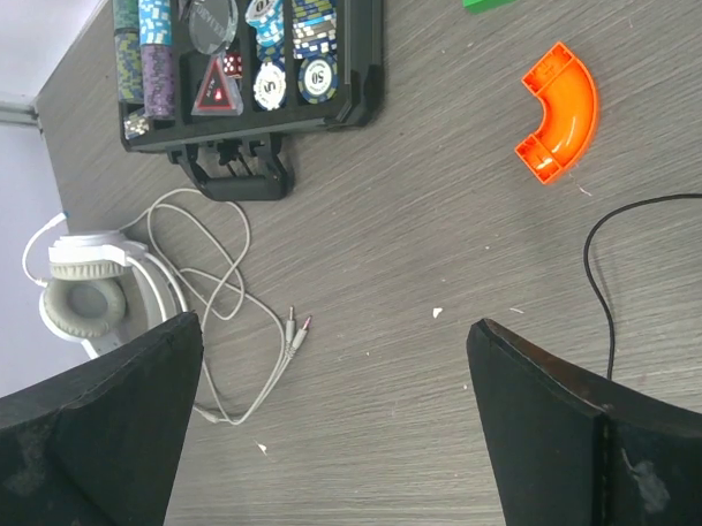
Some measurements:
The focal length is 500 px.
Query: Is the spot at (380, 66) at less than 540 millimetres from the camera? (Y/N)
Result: Y
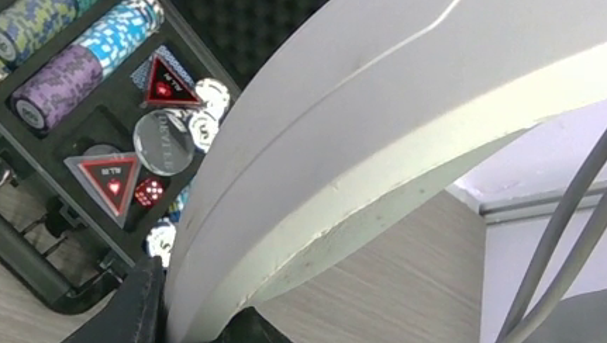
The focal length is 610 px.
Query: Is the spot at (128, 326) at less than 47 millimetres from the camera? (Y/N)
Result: N
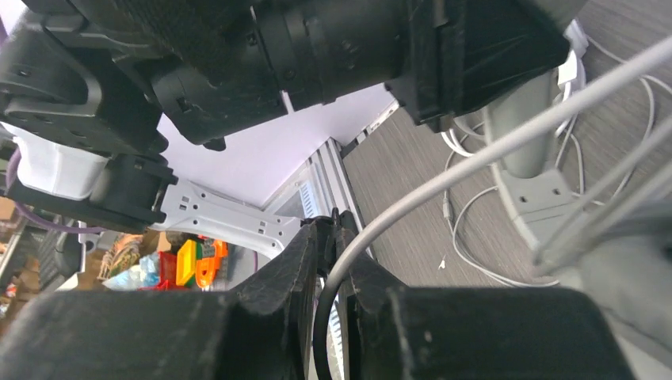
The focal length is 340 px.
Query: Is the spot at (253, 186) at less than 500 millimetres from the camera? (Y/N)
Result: N
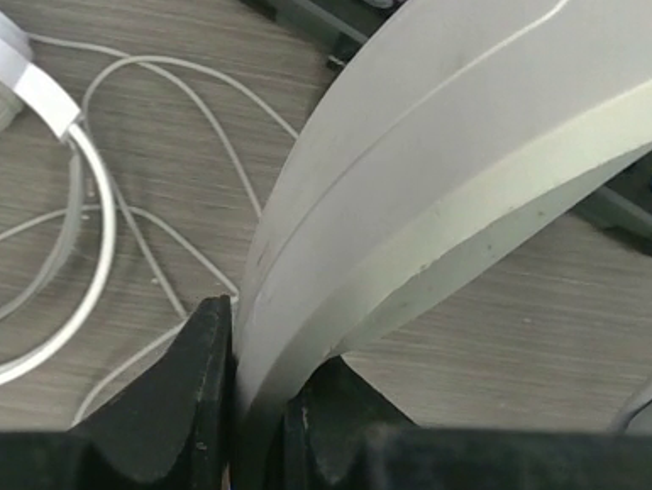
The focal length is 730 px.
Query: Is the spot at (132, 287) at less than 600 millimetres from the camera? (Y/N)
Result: Y
